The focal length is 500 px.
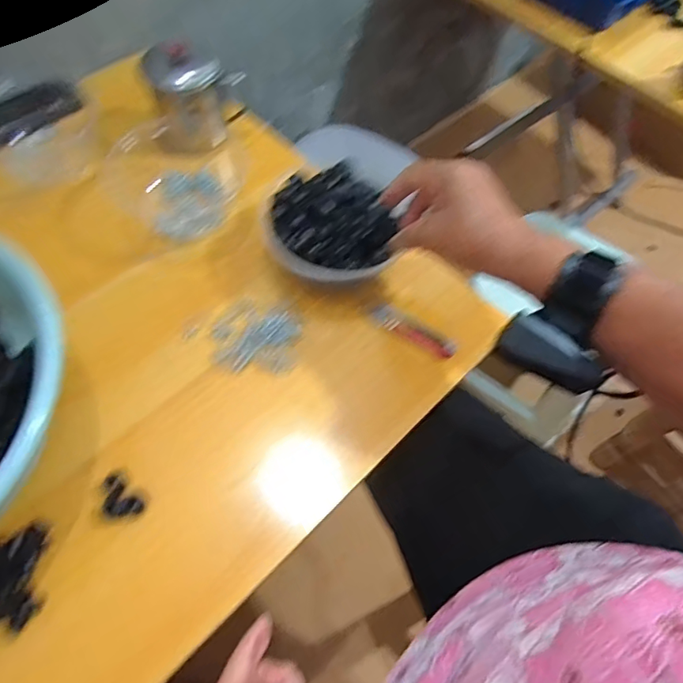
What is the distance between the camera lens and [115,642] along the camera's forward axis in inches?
14.70

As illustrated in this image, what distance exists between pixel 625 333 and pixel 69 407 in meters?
0.42

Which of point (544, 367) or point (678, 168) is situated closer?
point (544, 367)

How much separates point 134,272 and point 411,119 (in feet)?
2.84

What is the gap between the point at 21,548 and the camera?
0.36 meters

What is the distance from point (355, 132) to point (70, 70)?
0.46 metres

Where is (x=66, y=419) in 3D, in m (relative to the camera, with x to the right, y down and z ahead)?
(-0.223, 0.063, 0.406)

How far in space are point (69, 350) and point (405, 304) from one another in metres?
0.31

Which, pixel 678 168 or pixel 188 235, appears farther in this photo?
pixel 678 168

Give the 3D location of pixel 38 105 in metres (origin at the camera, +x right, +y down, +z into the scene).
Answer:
(-0.332, -0.259, 0.548)

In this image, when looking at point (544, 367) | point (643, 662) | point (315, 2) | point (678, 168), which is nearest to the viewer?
point (643, 662)

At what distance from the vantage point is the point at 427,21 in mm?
1034

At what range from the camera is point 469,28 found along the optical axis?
1046mm

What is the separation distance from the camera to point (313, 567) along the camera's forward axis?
0.85m

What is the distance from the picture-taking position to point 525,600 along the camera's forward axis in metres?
0.29

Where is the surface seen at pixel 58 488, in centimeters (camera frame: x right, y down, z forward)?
(-21.7, 11.3, 38.3)

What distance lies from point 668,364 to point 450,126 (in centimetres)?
99.7

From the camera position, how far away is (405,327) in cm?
47.6

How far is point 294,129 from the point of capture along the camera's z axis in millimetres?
905

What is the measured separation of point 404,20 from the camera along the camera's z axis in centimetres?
102.5

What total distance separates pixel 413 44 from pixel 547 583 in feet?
3.53

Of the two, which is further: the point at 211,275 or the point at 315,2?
the point at 315,2

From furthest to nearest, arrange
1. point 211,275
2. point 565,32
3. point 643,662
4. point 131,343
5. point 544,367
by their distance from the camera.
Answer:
point 565,32 → point 211,275 → point 131,343 → point 544,367 → point 643,662
